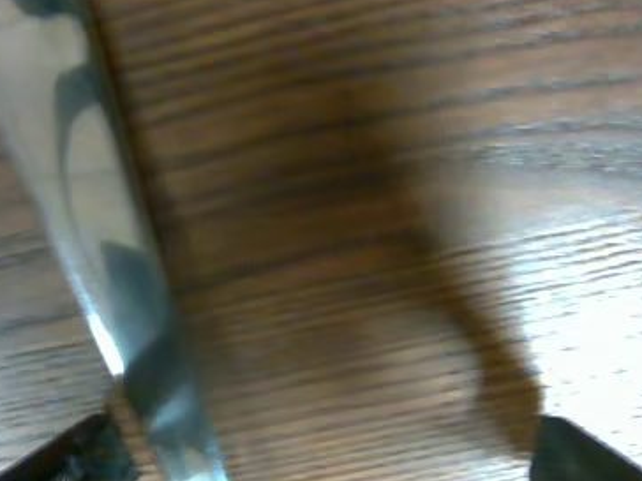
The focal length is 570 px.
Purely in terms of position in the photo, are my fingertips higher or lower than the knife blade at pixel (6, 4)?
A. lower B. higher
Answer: A
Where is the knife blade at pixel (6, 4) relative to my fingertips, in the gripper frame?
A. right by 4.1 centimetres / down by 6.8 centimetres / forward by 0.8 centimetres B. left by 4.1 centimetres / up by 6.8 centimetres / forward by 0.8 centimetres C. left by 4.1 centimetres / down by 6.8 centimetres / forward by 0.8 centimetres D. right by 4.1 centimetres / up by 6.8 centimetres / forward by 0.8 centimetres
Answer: B
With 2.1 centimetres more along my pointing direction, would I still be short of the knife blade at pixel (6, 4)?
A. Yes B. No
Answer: B
